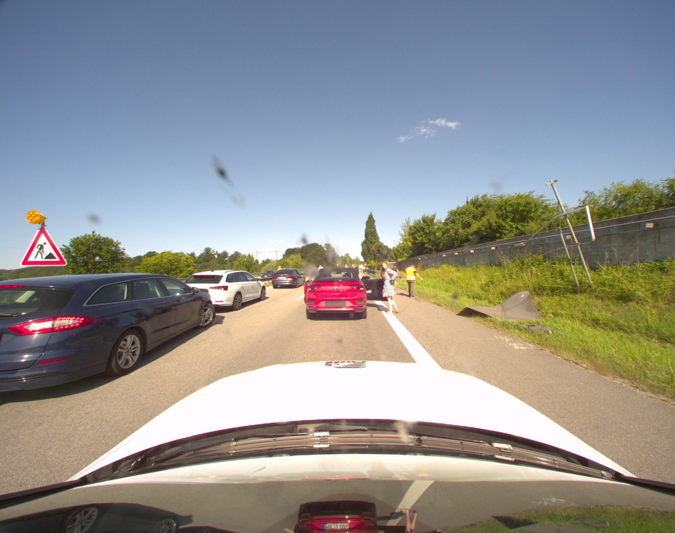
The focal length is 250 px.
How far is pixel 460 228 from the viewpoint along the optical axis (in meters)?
21.3

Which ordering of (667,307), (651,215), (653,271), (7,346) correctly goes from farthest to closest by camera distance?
(651,215) → (653,271) → (667,307) → (7,346)

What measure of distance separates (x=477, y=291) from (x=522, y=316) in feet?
18.7

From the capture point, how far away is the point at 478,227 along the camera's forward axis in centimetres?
1813

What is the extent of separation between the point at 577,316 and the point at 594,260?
11.9ft

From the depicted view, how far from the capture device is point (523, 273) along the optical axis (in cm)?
1080

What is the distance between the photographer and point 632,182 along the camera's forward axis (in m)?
8.48

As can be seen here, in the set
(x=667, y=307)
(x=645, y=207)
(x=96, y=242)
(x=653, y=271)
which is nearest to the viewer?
(x=667, y=307)

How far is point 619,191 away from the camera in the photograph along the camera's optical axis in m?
8.55

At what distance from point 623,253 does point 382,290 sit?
7652 mm

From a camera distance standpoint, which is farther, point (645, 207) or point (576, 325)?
point (645, 207)

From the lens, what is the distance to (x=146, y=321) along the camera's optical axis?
13.6ft

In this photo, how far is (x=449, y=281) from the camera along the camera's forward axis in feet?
54.8

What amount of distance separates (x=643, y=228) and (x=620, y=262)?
1.21m

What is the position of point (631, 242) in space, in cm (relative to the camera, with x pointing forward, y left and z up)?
(771, -882, 66)

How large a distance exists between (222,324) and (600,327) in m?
9.45

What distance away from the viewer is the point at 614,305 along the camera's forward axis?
652cm

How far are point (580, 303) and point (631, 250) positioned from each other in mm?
2569

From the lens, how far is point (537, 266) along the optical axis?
1055 centimetres

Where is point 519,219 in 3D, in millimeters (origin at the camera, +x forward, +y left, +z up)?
(15447, -10840, 2761)

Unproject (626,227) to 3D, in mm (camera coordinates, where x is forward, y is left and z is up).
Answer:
(7833, -8822, 1149)

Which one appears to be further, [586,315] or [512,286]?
[512,286]
